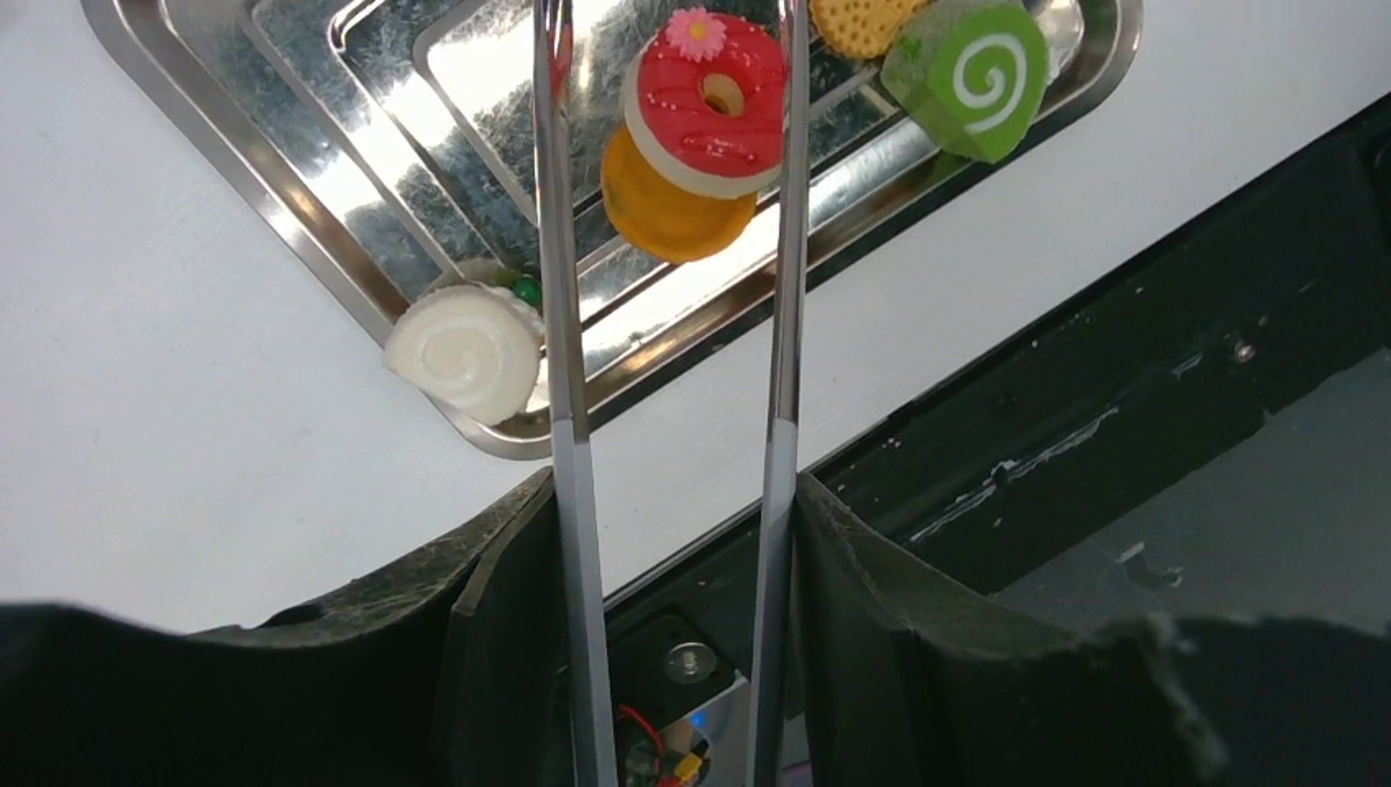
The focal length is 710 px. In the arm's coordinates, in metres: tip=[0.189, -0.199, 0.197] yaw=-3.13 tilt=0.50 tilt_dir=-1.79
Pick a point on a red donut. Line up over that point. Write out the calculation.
Red donut: at (702, 86)
Going straight down, the gripper lands at: (650, 275)
Offset right in the picture ≈ 0.021 m
Offset up in the picture ≈ 0.079 m
Picture right, in the arm's axes = (cos(yaw), sin(yaw)) = (cos(-3.13), sin(-3.13)) = (-1.000, -0.012)
Picture up, in the arm's axes = (-sin(yaw), cos(yaw)) = (0.012, -1.000)
Move = offset right * picture right + offset up * picture up = 0.021 * (-1.000, -0.012) + 0.079 * (0.012, -1.000) = (-0.020, -0.079) m
Target = tip + move = (0.189, -0.199) + (-0.020, -0.079) = (0.169, -0.278) m
Length of the move = sqrt((-0.020)^2 + (-0.079)^2) = 0.081 m
Lined up already (within 0.02 m)? 0.081 >= 0.02, so no
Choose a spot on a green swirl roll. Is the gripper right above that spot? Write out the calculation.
Green swirl roll: at (963, 74)
Going straight down, the gripper lands at: (650, 275)
Offset right in the picture ≈ 0.118 m
Offset up in the picture ≈ 0.083 m
Picture right, in the arm's axes = (cos(yaw), sin(yaw)) = (cos(-3.13), sin(-3.13)) = (-1.000, -0.012)
Picture up, in the arm's axes = (-sin(yaw), cos(yaw)) = (0.012, -1.000)
Move = offset right * picture right + offset up * picture up = 0.118 * (-1.000, -0.012) + 0.083 * (0.012, -1.000) = (-0.117, -0.084) m
Target = tip + move = (0.189, -0.199) + (-0.117, -0.084) = (0.072, -0.283) m
Length of the move = sqrt((-0.117)^2 + (-0.084)^2) = 0.144 m
Lined up (within 0.02 m)? 0.144 >= 0.02, so no
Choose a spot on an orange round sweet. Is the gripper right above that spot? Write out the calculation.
Orange round sweet: at (673, 222)
Going straight down, the gripper lands at: (650, 275)
Offset right in the picture ≈ 0.008 m
Offset up in the picture ≈ 0.029 m
Picture right, in the arm's axes = (cos(yaw), sin(yaw)) = (cos(-3.13), sin(-3.13)) = (-1.000, -0.012)
Picture up, in the arm's axes = (-sin(yaw), cos(yaw)) = (0.012, -1.000)
Move = offset right * picture right + offset up * picture up = 0.008 * (-1.000, -0.012) + 0.029 * (0.012, -1.000) = (-0.008, -0.029) m
Target = tip + move = (0.189, -0.199) + (-0.008, -0.029) = (0.181, -0.228) m
Length of the move = sqrt((-0.008)^2 + (-0.029)^2) = 0.030 m
Lined up (within 0.02 m)? 0.030 >= 0.02, so no
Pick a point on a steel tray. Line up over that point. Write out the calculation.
Steel tray: at (350, 102)
Going straight down, the gripper lands at: (650, 275)
Offset right in the picture ≈ -0.116 m
Offset up in the picture ≈ 0.074 m
Picture right, in the arm's axes = (cos(yaw), sin(yaw)) = (cos(-3.13), sin(-3.13)) = (-1.000, -0.012)
Picture up, in the arm's axes = (-sin(yaw), cos(yaw)) = (0.012, -1.000)
Move = offset right * picture right + offset up * picture up = -0.116 * (-1.000, -0.012) + 0.074 * (0.012, -1.000) = (0.117, -0.073) m
Target = tip + move = (0.189, -0.199) + (0.117, -0.073) = (0.306, -0.272) m
Length of the move = sqrt(0.117^2 + (-0.073)^2) = 0.138 m
Lined up already (within 0.02 m)? 0.138 >= 0.02, so no
